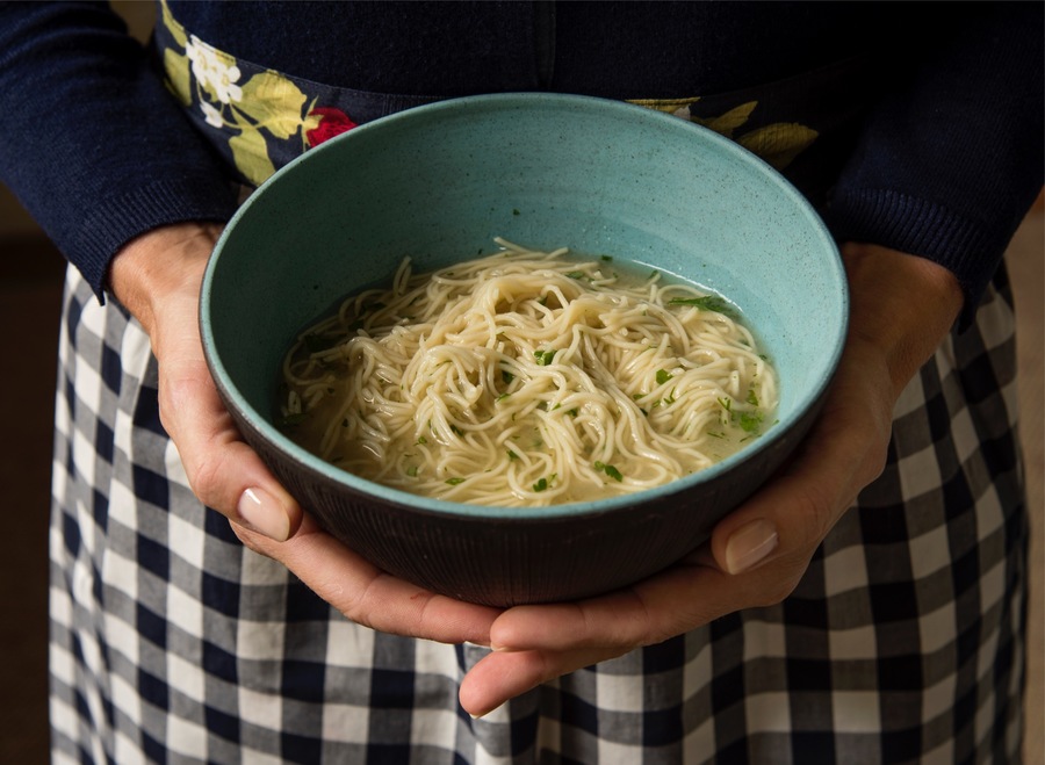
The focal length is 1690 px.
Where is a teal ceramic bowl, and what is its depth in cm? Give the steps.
Location: (531, 206)
Opposite edges: (201, 326), (847, 294)
Size in pixels = √((847 - 201)² + (326 - 294)²) = 647 px
True size ≈ 19.0 cm
Distance = focal length · true size / size in pixels = 1690 · 19.0 / 647 = 49.6 cm
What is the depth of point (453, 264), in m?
0.538
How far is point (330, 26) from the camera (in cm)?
49.6
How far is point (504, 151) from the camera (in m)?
0.517
